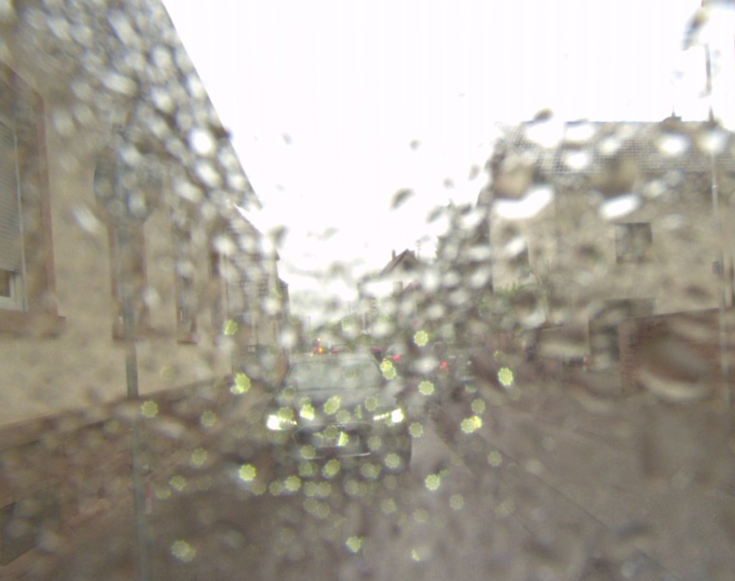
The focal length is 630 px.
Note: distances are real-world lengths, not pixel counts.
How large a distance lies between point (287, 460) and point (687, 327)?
27.5 ft

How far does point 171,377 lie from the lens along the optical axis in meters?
9.46

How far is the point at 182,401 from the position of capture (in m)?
9.50

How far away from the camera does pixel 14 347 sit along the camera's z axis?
4.99m

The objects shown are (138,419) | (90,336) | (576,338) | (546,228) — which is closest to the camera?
(90,336)

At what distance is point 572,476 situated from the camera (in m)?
6.96

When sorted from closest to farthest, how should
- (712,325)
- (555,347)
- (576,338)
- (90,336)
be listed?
(90,336) → (712,325) → (555,347) → (576,338)

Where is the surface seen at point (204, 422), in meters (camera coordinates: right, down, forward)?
(-2.73, 2.32, 11.15)

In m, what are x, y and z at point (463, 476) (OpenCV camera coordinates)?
(1.23, 2.31, 7.54)

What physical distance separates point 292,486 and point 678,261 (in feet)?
57.6

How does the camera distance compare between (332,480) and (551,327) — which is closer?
(332,480)

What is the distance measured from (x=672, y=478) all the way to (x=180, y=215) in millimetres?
8373

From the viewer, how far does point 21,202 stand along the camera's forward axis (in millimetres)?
5571

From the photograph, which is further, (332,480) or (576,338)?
(576,338)

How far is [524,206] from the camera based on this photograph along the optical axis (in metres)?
23.5

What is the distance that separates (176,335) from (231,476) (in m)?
2.61

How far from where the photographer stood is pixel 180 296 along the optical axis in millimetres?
10980

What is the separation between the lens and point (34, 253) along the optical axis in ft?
18.3

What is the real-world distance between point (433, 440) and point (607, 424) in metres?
2.98

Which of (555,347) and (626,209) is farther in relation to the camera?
(626,209)

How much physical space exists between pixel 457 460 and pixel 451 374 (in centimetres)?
594

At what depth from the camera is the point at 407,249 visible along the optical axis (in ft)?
235

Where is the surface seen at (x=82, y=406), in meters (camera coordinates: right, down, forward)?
(-2.63, 1.12, 6.18)
